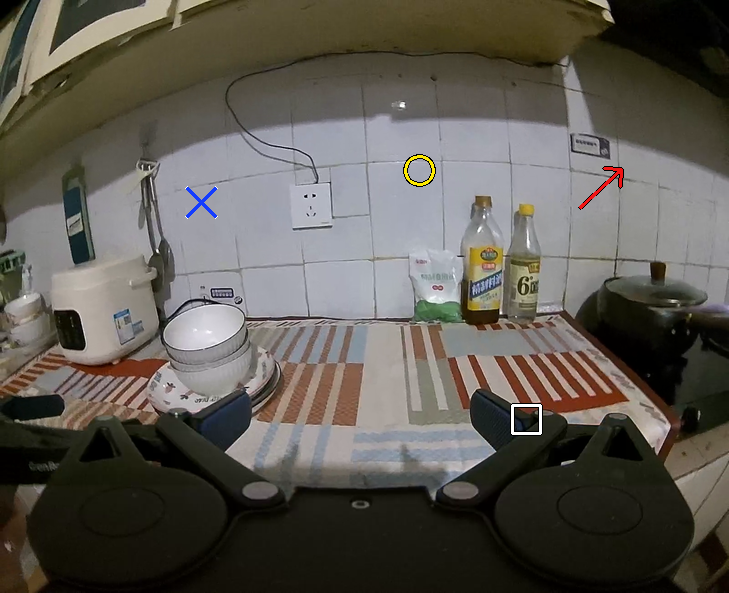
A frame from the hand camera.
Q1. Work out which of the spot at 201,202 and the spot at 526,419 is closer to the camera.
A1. the spot at 526,419

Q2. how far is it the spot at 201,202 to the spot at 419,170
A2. 49.1 cm

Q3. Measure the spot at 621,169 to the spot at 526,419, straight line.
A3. 85.4 cm

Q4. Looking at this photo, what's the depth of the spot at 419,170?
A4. 64.2 cm

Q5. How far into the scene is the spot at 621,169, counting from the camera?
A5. 58.0 cm

